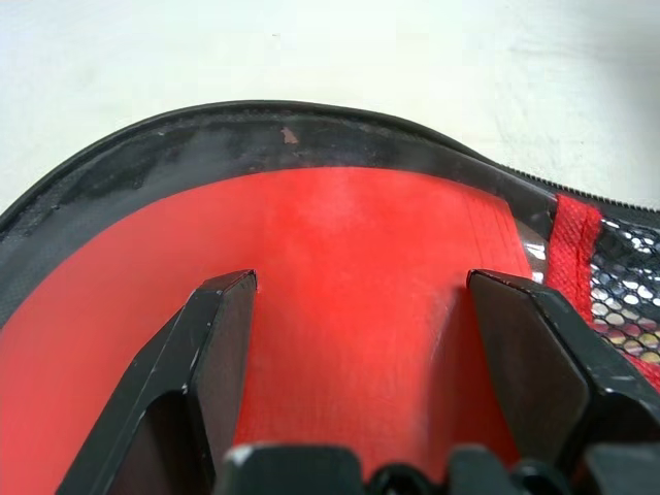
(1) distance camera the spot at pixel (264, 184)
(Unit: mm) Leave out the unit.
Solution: 125
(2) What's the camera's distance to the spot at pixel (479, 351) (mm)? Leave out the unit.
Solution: 99
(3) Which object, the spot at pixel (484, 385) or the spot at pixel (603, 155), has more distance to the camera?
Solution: spot at pixel (603, 155)
